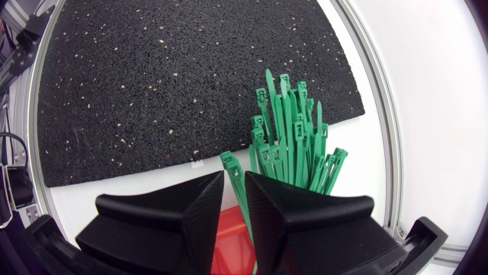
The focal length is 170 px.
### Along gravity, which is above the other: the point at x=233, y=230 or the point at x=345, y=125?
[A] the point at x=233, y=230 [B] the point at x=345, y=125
A

